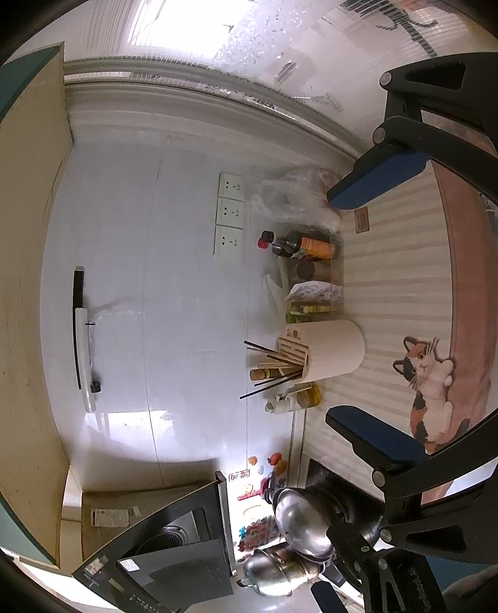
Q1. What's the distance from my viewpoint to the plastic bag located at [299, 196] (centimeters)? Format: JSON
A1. {"value_cm": 59.0}

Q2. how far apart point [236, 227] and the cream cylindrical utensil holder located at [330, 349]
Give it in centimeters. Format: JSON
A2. {"value_cm": 42.5}

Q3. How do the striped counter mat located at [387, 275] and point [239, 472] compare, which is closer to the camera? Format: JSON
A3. {"value": "striped counter mat located at [387, 275]"}

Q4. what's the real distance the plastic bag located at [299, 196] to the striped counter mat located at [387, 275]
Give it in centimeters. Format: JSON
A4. {"value_cm": 31.3}

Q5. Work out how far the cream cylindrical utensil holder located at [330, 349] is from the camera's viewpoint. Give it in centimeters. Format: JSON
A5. {"value_cm": 52.6}

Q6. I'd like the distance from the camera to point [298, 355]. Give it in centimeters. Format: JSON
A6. {"value_cm": 53.9}

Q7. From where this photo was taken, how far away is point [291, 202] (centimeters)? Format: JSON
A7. {"value_cm": 58.7}

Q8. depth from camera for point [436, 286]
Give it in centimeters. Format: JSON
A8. {"value_cm": 41.2}

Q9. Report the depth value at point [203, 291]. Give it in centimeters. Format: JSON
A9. {"value_cm": 61.8}

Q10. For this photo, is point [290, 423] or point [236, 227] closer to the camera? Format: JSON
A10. {"value": "point [236, 227]"}

